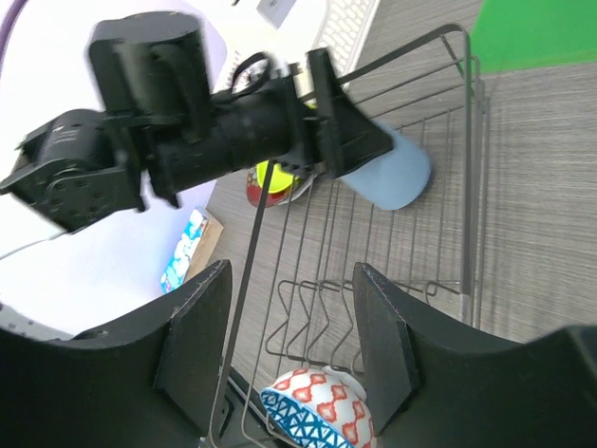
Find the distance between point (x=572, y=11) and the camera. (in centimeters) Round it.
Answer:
35
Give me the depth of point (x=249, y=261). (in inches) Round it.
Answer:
17
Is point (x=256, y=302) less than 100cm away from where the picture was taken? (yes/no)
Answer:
Yes.
